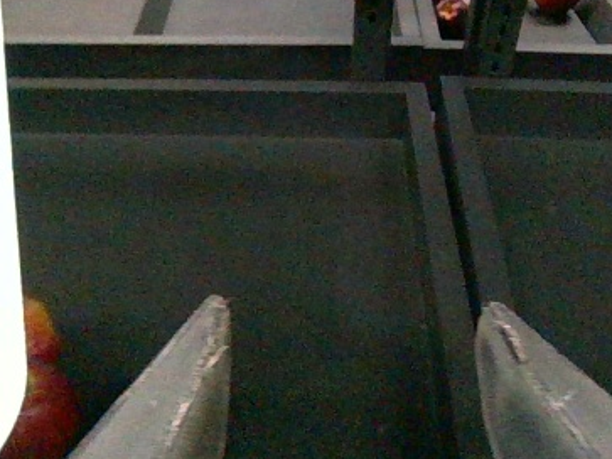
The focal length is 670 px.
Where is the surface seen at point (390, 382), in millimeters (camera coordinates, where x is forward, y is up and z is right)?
(565, -124, 69)

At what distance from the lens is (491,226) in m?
0.666

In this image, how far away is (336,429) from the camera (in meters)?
0.525

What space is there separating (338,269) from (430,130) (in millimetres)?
230

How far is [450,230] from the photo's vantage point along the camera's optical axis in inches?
26.66

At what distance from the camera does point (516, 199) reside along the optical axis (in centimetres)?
74.8

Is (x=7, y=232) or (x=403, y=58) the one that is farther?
(x=403, y=58)

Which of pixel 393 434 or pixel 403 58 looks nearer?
pixel 393 434

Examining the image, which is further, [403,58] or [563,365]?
[403,58]

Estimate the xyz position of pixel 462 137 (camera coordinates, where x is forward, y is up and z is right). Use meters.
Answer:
(0.762, 0.106, 0.179)

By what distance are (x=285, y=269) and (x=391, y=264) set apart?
106 mm

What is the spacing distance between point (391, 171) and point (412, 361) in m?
0.275

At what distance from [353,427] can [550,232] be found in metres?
0.323

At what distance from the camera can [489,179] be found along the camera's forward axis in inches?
30.46

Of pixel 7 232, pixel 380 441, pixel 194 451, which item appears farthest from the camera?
pixel 380 441

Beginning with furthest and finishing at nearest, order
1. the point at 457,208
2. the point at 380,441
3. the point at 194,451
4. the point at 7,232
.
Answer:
the point at 457,208
the point at 380,441
the point at 7,232
the point at 194,451

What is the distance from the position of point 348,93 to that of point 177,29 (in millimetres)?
417

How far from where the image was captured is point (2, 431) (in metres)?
0.172

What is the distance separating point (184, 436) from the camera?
0.246 ft

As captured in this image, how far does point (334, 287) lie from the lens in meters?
0.654

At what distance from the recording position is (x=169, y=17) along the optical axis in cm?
112.7

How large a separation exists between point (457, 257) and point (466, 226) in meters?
0.040

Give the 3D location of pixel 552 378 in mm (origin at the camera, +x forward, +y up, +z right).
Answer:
(81, -17, 29)
